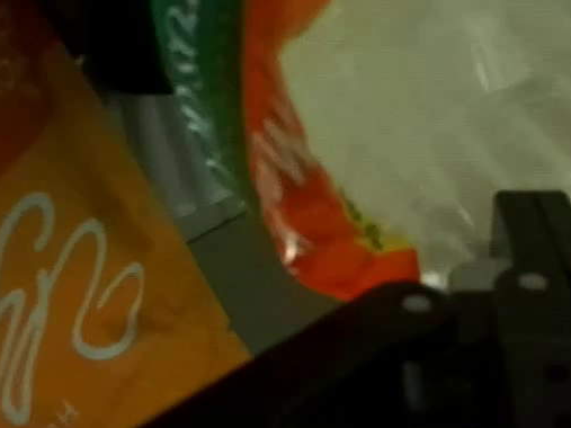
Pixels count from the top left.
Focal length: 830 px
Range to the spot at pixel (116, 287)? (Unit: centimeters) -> 20.5 centimeters, roughly.
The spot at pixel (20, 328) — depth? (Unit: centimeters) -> It's roughly 17.3 centimeters from the lens.
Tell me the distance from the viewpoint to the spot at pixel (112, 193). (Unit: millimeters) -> I'd say 198 millimeters.
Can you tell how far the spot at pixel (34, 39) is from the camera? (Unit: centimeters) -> Depth: 16.5 centimeters.
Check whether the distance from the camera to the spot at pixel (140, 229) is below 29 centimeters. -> Yes.
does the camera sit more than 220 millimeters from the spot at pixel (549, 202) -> No.
